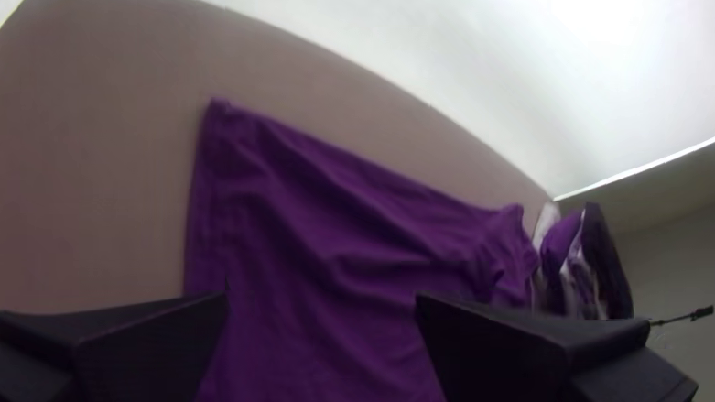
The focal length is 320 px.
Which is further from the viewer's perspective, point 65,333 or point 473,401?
point 473,401

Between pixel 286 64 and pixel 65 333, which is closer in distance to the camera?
pixel 65 333

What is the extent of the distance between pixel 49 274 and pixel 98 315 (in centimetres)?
19.4

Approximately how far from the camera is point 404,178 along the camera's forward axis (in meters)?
0.388

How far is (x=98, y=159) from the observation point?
0.189 meters

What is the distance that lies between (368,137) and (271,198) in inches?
6.21

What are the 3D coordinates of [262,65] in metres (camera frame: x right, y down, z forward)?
(-0.100, -0.151, 0.314)

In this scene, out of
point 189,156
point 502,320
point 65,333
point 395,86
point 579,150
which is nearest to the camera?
point 65,333

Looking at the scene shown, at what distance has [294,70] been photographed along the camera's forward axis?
33.9cm

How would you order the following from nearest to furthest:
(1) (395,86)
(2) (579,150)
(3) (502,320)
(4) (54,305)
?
(3) (502,320) → (4) (54,305) → (1) (395,86) → (2) (579,150)

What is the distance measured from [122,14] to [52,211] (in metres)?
0.226

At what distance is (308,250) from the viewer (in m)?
0.277

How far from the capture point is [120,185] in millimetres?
197

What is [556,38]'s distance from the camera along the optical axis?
45.7 cm

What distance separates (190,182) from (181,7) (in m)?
0.222

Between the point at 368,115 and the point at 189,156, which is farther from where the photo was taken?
the point at 368,115

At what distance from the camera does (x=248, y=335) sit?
0.732 ft

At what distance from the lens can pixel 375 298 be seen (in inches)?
12.11

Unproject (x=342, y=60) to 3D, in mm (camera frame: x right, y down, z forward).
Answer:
(-16, -188, 396)

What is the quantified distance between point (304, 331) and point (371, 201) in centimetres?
15.0

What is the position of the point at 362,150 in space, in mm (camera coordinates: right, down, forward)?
(7, -58, 363)

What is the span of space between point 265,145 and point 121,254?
0.521 feet

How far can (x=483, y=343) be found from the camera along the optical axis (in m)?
0.068
